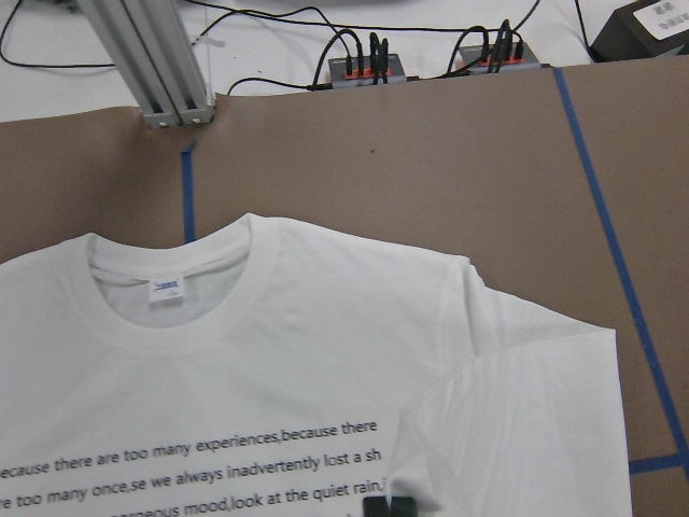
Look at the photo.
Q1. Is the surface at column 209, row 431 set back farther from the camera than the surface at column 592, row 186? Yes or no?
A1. No.

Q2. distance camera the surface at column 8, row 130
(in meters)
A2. 0.521 meters.

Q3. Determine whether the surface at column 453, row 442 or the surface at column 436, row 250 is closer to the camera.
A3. The surface at column 453, row 442.

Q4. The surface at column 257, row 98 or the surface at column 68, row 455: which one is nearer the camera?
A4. The surface at column 68, row 455.

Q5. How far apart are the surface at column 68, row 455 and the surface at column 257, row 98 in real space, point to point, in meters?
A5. 0.373 meters.

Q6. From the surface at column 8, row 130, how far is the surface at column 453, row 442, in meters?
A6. 0.536 meters.

